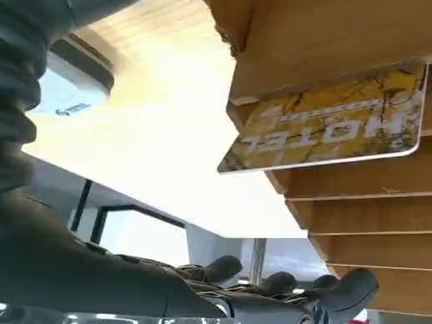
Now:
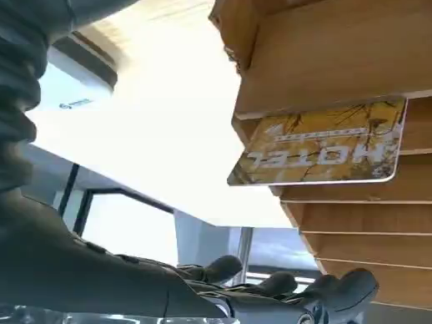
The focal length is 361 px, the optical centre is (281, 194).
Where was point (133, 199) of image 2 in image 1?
[146, 215]
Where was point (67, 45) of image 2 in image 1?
[63, 48]
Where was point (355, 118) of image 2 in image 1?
[367, 90]
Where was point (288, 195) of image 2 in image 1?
[293, 192]
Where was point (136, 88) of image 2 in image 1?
[135, 91]
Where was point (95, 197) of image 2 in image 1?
[109, 214]
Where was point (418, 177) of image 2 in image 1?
out of view
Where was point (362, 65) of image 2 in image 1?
[372, 31]
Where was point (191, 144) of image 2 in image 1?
[195, 150]
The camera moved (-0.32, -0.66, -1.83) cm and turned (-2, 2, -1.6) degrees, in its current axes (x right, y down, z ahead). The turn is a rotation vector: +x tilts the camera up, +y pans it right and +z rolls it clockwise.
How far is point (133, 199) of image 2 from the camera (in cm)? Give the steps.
Same point in image 1: (146, 215)
Lens distortion: small
With the camera's turn undone = (146, 215) rotated by (2, -2, 1.6) degrees = (131, 199)
Parallax in x = 131 - 133 = -2 px, too small to triangulate
Depth ~ 360.0 cm
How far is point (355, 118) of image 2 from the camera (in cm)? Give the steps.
Same point in image 1: (367, 90)
Lens distortion: small
With the camera's turn undone = (367, 90) rotated by (2, -2, 1.6) degrees = (358, 79)
Parallax in y = 79 - 118 = -39 px
Pixels from centre = 79 - 194 = -115 px
Depth = (focal length * move down - pixels from centre * move ahead) / parallax = (361 * (-0.66) - (-115) * (-1.83)) / (-39) = (-238.26 - 210.45) / (-39) = -448.71 / (-39) = 11.5 cm
